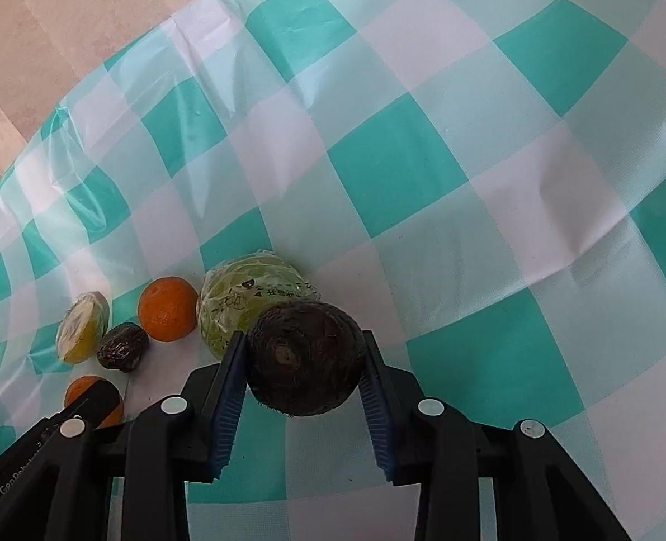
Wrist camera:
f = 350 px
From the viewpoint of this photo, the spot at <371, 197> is 7 inches away.
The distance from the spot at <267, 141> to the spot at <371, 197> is 3 inches.
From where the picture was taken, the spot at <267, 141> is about 8 inches away.
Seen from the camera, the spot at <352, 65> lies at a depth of 7 inches.
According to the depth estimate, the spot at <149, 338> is 8 inches from the camera.
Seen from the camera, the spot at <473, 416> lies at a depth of 4 inches.
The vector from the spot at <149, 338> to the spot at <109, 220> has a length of 5 inches.
